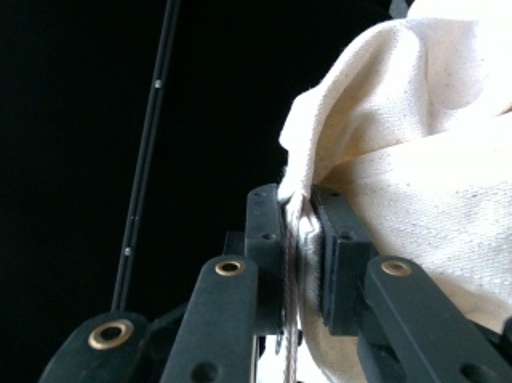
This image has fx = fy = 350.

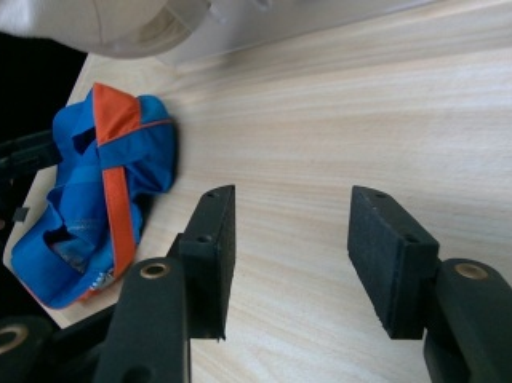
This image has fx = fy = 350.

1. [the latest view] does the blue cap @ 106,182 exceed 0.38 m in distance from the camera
no
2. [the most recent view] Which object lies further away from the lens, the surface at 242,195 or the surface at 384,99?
The surface at 242,195 is further away.
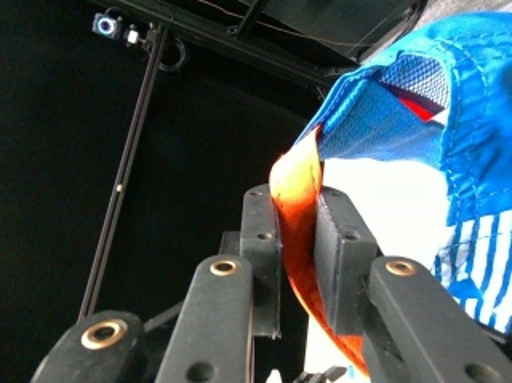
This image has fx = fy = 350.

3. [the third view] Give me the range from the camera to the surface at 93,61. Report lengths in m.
Around 1.286 m.
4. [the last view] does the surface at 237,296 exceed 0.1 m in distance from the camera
no
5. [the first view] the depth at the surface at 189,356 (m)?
Maybe 0.051 m.
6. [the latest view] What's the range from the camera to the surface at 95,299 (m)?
Roughly 1.124 m.
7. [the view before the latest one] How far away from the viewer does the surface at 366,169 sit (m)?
Roughly 0.160 m from the viewpoint.
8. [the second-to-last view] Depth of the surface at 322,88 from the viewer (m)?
The camera is 0.194 m from the surface at 322,88.
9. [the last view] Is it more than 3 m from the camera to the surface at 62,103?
no
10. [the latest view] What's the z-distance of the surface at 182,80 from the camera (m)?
1.452 m, roughly.
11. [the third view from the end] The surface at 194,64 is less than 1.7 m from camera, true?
yes
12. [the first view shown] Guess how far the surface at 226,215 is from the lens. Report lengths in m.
1.236 m.
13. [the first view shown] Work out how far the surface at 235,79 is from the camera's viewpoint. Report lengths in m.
Maybe 1.224 m.
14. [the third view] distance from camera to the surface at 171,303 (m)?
That's 1.251 m.
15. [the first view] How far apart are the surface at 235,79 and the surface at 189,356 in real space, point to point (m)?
Straight line: 1.248 m.
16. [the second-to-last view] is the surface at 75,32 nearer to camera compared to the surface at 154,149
yes
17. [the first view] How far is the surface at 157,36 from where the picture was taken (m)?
I'd estimate 1.117 m.
